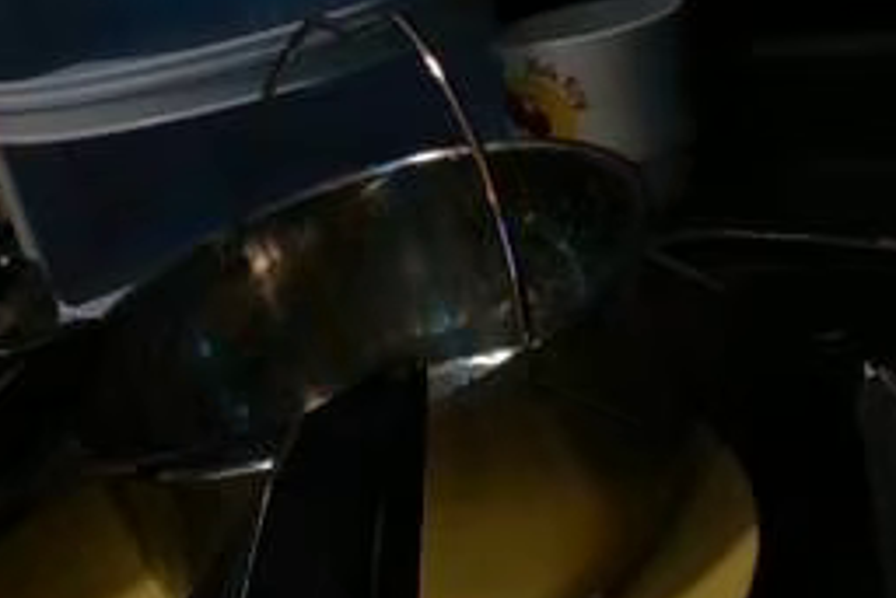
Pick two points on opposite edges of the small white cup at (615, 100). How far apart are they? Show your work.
True span ≈ 7.6 cm
Opposite edges: (507, 111), (689, 94)
Apparent span = √((689 - 507)² + (111 - 94)²) = 183 px
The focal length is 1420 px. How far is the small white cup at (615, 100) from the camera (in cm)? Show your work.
Depth = focal length × true span / apparent span = 1420 × 7.6 / 183 = 59.0 cm
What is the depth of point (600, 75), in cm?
57.4
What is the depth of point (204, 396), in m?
0.38
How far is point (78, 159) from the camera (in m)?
0.56
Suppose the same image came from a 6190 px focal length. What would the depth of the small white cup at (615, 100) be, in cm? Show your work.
Depth = focal length × true span / apparent span = 6190 × 7.6 / 183 = 257.1 cm
